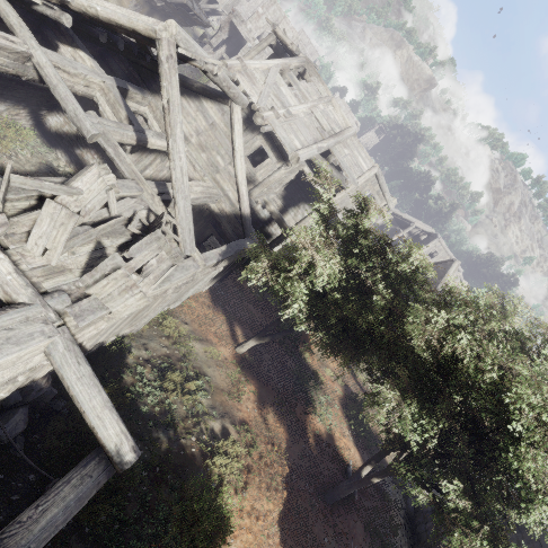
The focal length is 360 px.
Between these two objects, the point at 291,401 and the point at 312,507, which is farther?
the point at 291,401

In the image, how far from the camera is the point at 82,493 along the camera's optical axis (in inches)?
219

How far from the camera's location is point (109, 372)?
981cm

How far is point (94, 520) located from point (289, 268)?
720 centimetres

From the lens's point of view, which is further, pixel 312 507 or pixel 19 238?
pixel 312 507

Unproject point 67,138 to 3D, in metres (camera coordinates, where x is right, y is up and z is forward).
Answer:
(-8.43, 5.56, 15.95)

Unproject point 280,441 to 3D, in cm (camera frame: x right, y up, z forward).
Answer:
(25, -553, 1169)

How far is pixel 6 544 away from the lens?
4674 millimetres

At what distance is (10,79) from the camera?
43.9 feet

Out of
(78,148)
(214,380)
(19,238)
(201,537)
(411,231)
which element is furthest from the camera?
(411,231)

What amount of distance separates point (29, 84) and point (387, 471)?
1779cm

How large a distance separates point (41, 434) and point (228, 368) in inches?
240

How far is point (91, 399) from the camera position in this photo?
19.2 ft

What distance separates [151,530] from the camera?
24.2 ft

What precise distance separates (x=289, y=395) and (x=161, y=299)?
255 inches

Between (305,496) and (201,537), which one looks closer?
(201,537)

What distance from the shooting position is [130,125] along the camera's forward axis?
1151 cm

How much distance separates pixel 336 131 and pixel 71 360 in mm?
17310

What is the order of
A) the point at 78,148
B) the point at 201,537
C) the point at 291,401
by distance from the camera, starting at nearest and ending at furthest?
1. the point at 201,537
2. the point at 291,401
3. the point at 78,148

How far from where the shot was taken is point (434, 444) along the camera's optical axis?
30.1ft

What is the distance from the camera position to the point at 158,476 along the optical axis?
27.2ft

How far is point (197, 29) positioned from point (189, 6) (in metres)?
33.9

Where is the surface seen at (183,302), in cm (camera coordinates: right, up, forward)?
(-344, -114, 1430)
